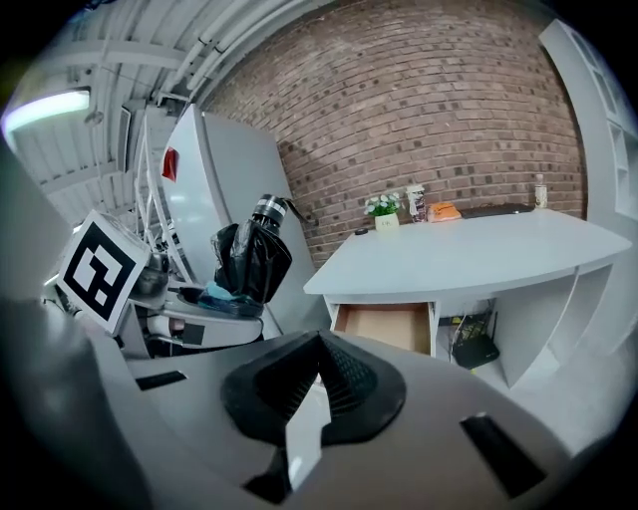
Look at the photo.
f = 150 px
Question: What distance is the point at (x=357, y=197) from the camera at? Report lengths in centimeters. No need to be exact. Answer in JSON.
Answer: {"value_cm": 81}

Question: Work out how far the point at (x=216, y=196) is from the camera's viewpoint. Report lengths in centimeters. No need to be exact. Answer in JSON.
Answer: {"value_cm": 46}

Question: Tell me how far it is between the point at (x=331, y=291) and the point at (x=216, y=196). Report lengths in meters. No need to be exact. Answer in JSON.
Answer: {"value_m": 0.50}

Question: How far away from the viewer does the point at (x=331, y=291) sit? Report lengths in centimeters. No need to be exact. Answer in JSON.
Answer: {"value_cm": 36}

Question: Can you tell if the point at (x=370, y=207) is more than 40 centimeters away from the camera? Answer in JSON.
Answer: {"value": true}

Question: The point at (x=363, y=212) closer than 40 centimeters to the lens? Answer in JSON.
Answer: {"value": false}

